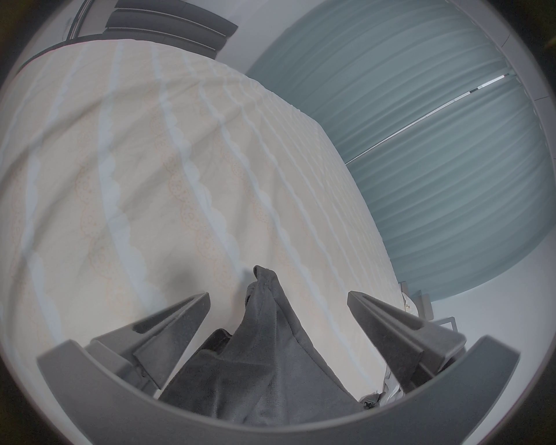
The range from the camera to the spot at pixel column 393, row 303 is 58.7cm.
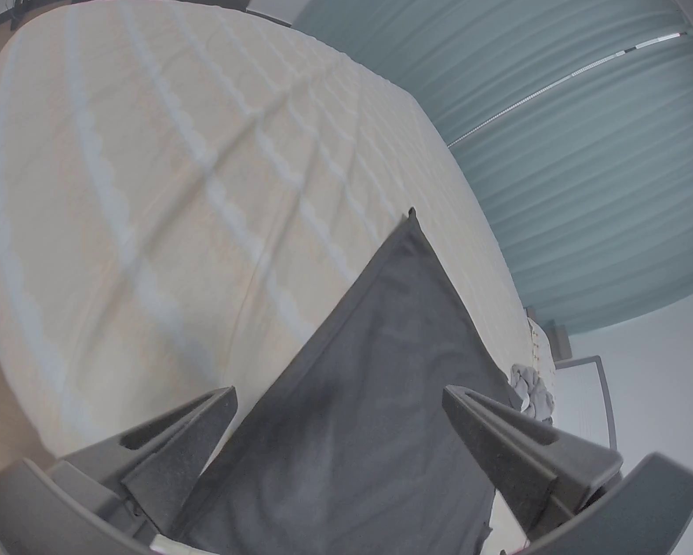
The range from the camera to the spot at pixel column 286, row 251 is 17.5cm.
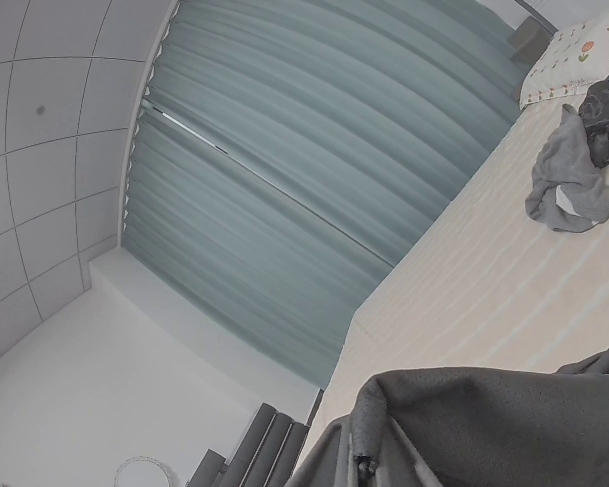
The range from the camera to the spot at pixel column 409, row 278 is 103.0cm.
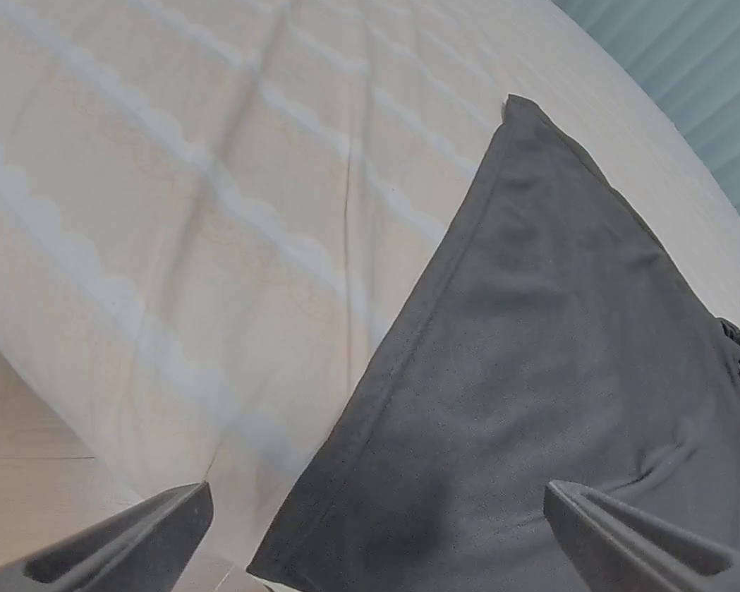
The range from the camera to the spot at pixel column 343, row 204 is 19.1cm.
